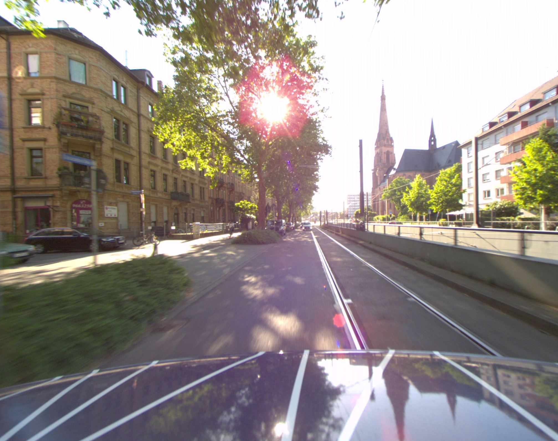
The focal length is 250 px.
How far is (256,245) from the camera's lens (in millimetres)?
17521

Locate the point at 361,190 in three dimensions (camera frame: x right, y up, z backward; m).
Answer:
(5.80, 2.07, -16.82)

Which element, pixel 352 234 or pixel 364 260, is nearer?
pixel 364 260

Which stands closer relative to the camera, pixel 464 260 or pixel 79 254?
pixel 464 260

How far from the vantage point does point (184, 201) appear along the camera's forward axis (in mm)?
31869

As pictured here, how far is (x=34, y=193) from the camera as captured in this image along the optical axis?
20399mm

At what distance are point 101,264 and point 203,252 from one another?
4.30 m

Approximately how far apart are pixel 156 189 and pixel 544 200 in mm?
37063

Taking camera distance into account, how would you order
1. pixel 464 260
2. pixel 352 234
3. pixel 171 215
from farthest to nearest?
pixel 171 215, pixel 352 234, pixel 464 260

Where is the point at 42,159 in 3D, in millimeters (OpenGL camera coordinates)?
(-16820, 4410, -20421)

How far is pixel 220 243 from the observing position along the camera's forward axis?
62.4 feet

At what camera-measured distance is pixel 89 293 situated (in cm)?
444

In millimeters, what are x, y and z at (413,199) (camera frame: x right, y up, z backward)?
(25404, 3856, -44445)

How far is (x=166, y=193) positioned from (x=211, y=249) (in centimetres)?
1784

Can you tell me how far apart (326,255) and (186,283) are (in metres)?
6.99

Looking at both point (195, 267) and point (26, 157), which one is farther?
point (26, 157)

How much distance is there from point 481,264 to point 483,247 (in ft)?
45.7

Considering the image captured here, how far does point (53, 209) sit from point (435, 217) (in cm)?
8373

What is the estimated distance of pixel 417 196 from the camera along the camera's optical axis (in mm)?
44970

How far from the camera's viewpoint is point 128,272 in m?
6.10

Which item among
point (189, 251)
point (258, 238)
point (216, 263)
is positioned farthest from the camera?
point (258, 238)

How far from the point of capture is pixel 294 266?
30.2ft

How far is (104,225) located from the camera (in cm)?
2179
